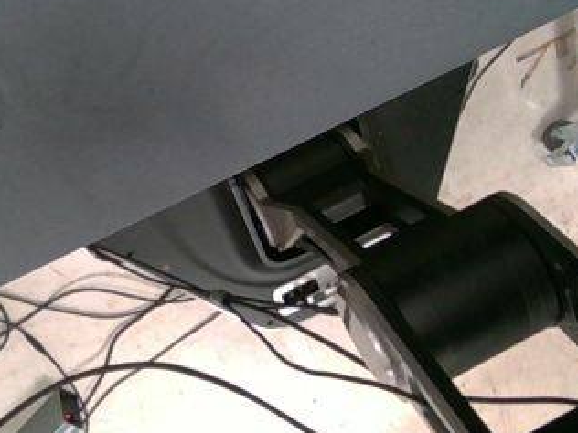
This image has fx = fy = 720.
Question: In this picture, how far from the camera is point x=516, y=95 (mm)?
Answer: 1638 mm.

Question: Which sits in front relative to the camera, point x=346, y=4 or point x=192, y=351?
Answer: Point x=346, y=4.

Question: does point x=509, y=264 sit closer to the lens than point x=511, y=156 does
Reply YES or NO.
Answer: YES.

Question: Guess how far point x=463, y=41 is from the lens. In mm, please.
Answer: 327 mm.

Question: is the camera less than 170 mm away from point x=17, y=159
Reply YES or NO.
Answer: NO.

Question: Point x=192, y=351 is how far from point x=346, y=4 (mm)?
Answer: 1374 mm.

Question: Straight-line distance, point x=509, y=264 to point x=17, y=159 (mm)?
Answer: 446 mm.

